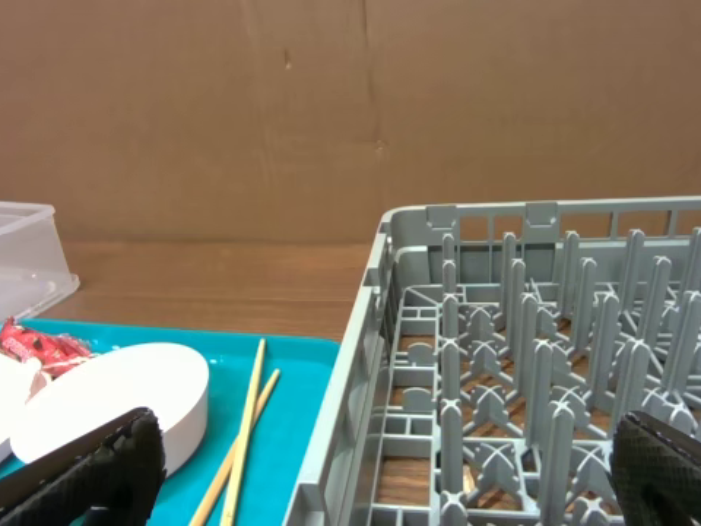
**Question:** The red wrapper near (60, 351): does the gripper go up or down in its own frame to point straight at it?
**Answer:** In gripper coordinates, the vertical direction toward the red wrapper near (60, 351) is down.

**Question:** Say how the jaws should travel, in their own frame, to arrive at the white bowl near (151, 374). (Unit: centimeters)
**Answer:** Using the gripper's own axes, the move from the fingertips to the white bowl near (151, 374) is 17.6 centimeters to the left, 15.2 centimeters down and 21.2 centimeters forward.

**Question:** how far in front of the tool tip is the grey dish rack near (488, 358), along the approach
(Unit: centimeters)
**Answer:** The grey dish rack near (488, 358) is 23.1 centimeters ahead.

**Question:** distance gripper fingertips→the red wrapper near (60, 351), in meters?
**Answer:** 0.401 meters.

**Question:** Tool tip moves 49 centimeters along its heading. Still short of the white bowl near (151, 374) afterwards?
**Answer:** no

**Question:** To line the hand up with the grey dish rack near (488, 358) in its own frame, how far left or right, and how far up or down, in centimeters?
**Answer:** To line the gripper up with the grey dish rack near (488, 358) in its own frame, it should move 7.8 centimeters to the right and 15.0 centimeters down.

